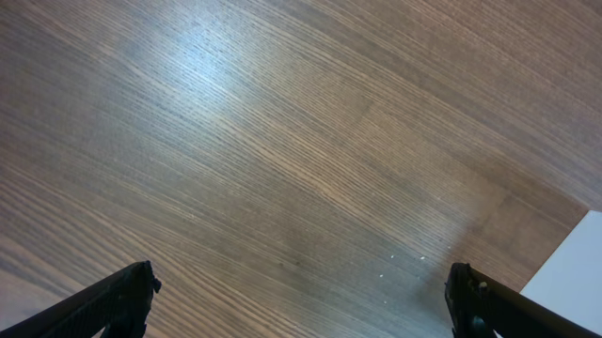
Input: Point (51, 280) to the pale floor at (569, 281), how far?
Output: 20.3 inches
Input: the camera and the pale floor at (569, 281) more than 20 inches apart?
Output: No
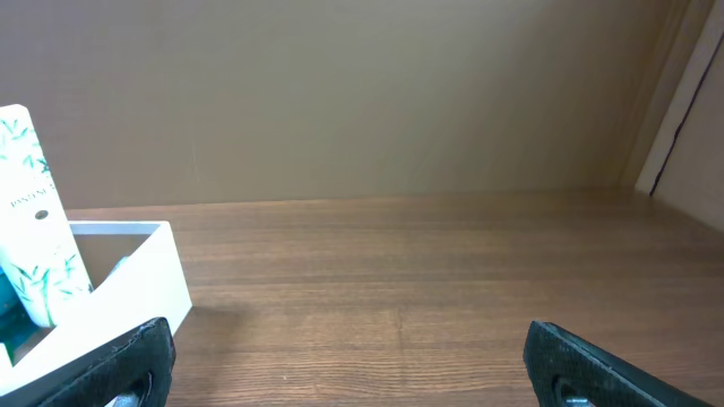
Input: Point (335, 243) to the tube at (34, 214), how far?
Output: 12.2 inches
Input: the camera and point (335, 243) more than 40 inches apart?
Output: No
